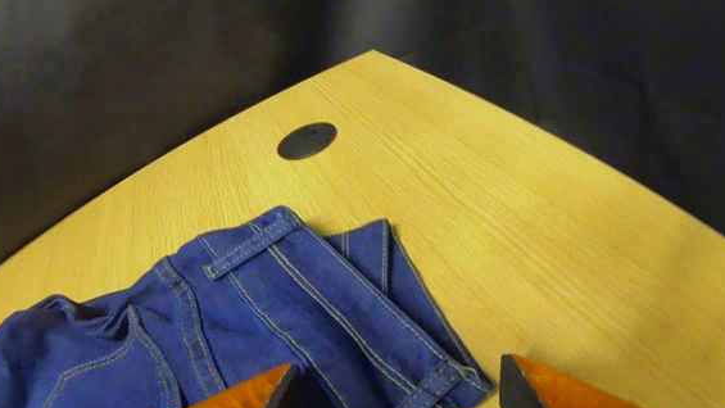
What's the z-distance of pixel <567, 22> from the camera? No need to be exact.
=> 498 mm
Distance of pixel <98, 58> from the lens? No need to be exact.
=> 382 mm
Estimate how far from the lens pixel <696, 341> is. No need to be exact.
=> 117 mm
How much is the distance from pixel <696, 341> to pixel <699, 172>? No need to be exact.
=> 500 mm
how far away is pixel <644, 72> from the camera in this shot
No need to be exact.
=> 447 mm
